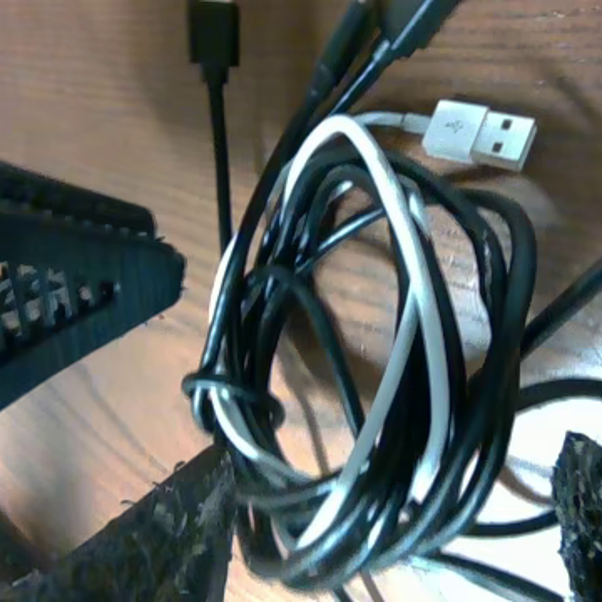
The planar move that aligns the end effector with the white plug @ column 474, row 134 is 0.023 m right and 0.052 m up.
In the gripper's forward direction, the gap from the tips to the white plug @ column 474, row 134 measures 0.071 m.
